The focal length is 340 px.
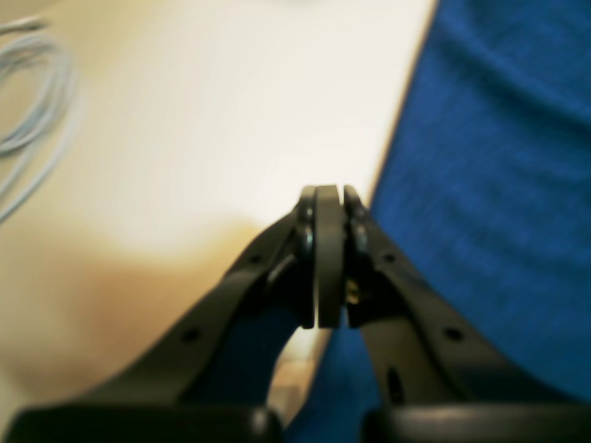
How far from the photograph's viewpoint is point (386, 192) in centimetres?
17.6

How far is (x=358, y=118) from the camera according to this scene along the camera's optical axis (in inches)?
7.56

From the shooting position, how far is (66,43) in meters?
0.27

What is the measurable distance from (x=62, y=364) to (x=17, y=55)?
0.24m

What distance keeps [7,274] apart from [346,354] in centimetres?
22.3

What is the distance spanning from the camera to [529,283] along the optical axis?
0.15 m

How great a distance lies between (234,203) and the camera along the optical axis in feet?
0.66

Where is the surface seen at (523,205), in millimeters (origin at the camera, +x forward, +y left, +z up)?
(155, -113, 8)

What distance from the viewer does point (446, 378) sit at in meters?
0.05

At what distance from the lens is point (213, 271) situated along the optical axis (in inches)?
7.66

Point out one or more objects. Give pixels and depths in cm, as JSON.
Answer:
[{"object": "t-shirt", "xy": [541, 185], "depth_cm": 15.5}]

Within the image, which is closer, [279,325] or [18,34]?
[279,325]

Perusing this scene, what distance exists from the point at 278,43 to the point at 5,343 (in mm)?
253

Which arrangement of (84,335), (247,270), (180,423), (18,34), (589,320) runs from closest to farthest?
(180,423)
(247,270)
(589,320)
(84,335)
(18,34)

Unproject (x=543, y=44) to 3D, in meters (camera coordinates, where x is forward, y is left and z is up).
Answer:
(0.169, -0.135, 0.096)

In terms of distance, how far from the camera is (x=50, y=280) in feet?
0.72

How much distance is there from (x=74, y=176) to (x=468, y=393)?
26.2 cm

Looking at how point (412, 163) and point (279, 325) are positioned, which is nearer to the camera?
point (279, 325)
